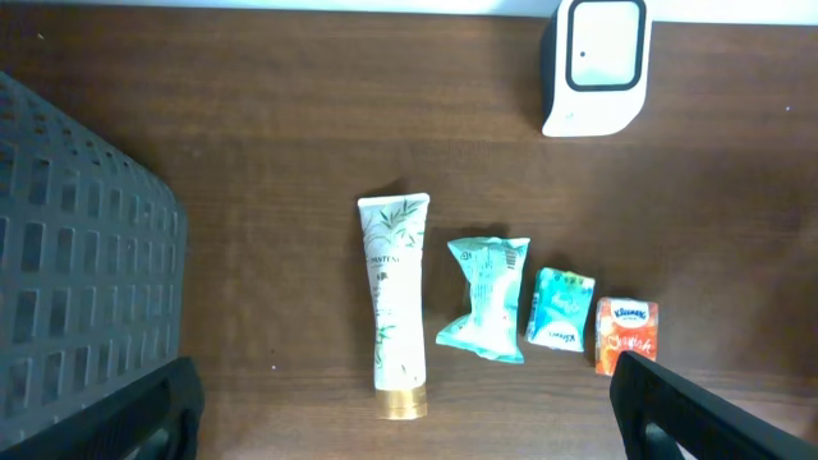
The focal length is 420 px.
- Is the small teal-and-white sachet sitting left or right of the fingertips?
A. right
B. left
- A.
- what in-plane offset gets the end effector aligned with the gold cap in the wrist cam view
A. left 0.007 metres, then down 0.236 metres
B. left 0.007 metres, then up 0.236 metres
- A.
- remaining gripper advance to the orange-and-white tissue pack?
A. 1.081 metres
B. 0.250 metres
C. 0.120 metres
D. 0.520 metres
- B.
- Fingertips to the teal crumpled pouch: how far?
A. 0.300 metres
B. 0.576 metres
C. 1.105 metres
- A.
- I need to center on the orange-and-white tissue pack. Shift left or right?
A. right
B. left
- A.
